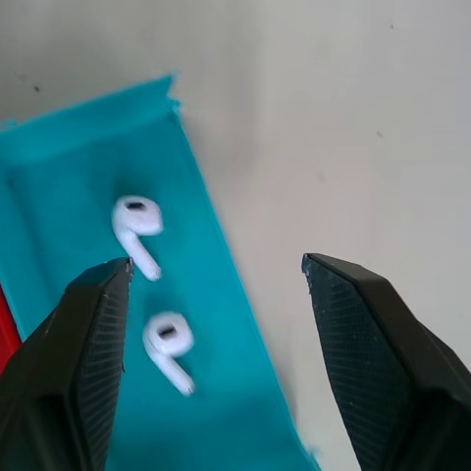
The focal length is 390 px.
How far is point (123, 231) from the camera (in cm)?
14.9
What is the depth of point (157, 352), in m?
0.147
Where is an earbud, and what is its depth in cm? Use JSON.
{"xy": [169, 339], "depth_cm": 14.7}
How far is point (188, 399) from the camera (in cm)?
15.9
